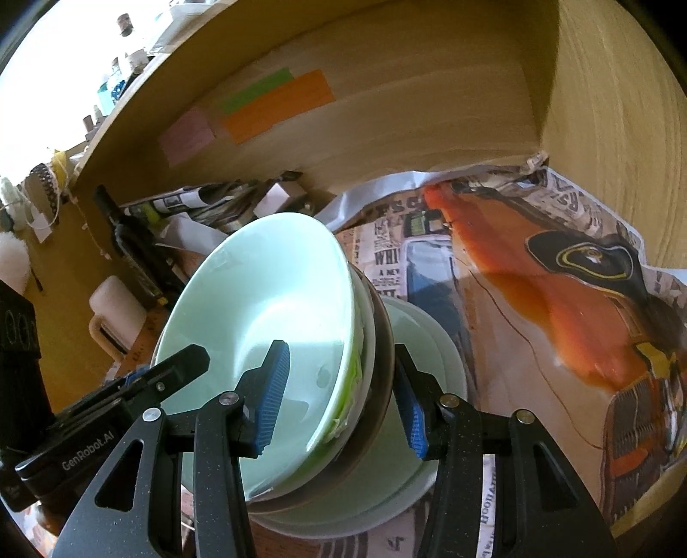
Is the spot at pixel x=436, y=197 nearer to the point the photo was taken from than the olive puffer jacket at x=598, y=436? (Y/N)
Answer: There isn't an olive puffer jacket in this view.
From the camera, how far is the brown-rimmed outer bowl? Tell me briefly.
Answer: It's about 10.3 centimeters away.
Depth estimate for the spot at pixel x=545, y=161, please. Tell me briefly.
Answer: 28.9 centimeters, roughly.
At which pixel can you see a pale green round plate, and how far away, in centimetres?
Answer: x=434, y=344, 16.3 centimeters
